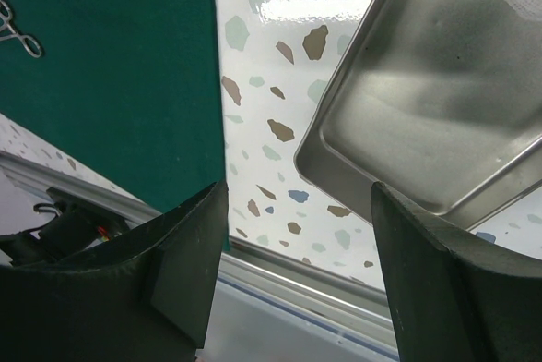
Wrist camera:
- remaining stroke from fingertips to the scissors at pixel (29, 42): 199 millimeters
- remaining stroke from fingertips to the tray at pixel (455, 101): 36 millimeters
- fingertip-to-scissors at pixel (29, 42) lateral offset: left: 247 millimeters
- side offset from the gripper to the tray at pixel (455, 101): right: 69 millimeters
